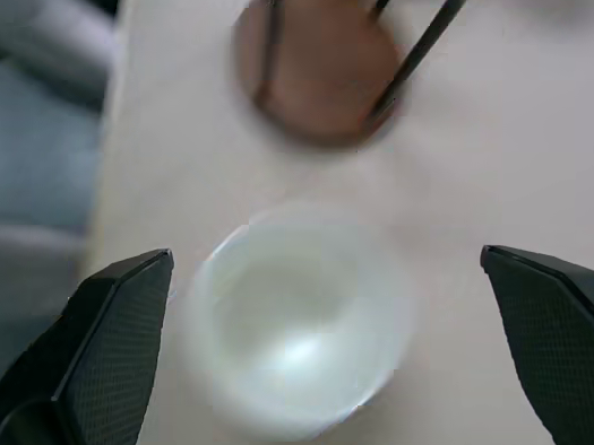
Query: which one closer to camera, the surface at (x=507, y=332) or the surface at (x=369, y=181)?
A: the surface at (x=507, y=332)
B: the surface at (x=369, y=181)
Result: A
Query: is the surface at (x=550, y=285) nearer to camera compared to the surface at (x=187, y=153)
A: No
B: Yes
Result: B
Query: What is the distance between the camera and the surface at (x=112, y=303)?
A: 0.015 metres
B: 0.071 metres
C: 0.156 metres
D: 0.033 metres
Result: B
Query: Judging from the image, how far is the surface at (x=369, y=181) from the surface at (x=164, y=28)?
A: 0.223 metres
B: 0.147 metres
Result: B
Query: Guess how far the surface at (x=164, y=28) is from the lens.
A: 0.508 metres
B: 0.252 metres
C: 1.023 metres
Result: B
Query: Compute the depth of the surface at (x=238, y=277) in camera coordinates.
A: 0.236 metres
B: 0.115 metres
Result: A
